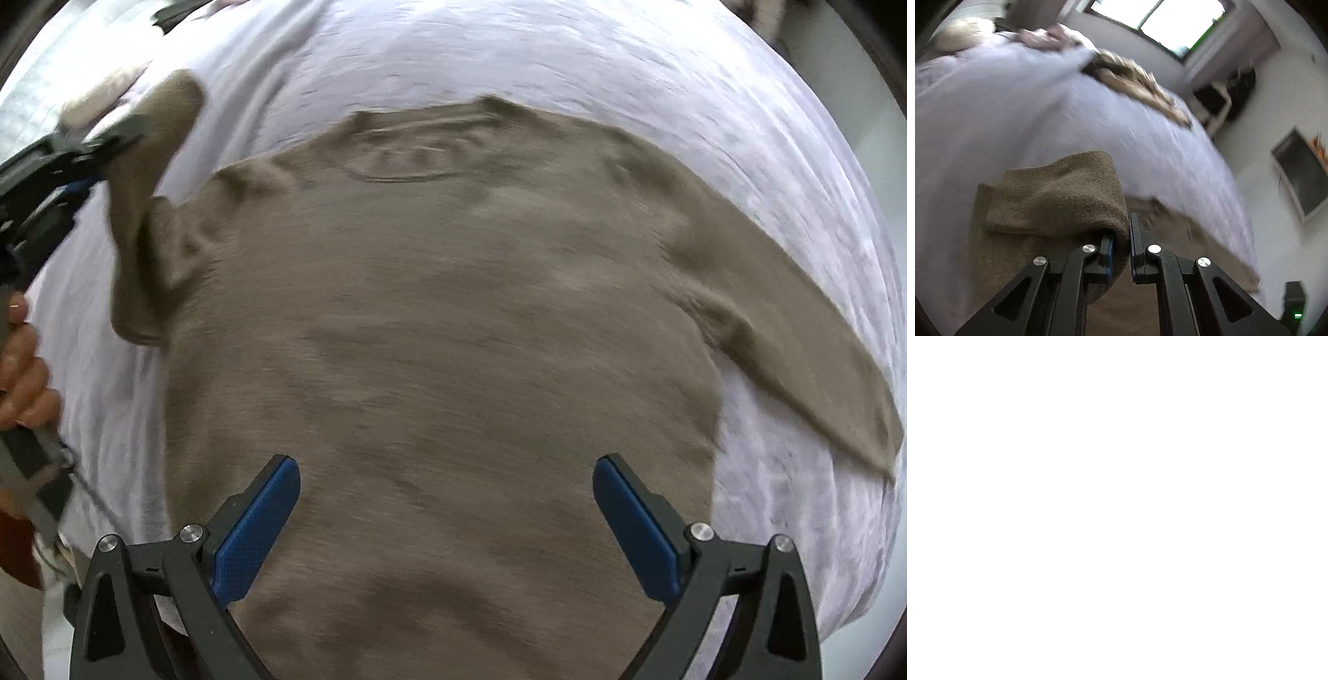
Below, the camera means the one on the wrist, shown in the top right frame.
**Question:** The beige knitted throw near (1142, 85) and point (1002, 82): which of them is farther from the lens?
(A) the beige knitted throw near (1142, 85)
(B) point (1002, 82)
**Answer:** (A)

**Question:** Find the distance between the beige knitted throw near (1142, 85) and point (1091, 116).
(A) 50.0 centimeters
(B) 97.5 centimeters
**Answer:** (A)

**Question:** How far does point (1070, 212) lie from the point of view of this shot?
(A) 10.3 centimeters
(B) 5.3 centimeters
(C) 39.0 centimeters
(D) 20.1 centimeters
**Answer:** (A)

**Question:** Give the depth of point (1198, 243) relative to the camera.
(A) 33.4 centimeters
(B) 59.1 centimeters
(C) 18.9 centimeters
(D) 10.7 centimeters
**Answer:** (A)

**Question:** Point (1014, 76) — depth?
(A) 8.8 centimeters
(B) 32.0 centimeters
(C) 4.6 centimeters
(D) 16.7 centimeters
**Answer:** (B)

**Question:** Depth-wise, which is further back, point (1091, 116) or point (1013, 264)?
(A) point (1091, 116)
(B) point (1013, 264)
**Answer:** (A)

